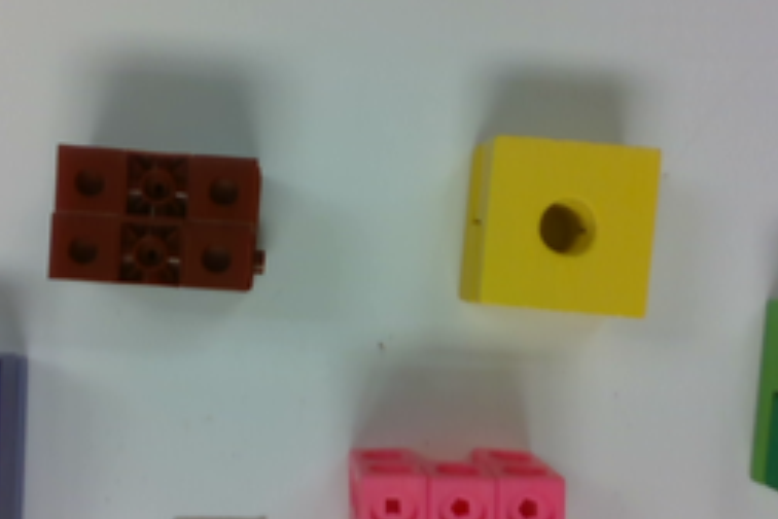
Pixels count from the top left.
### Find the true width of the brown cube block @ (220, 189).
1.9cm

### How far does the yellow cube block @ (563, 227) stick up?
3.0cm

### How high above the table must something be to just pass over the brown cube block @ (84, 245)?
3.8cm

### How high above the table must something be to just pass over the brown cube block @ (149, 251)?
3.7cm

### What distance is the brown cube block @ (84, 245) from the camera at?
27.3cm

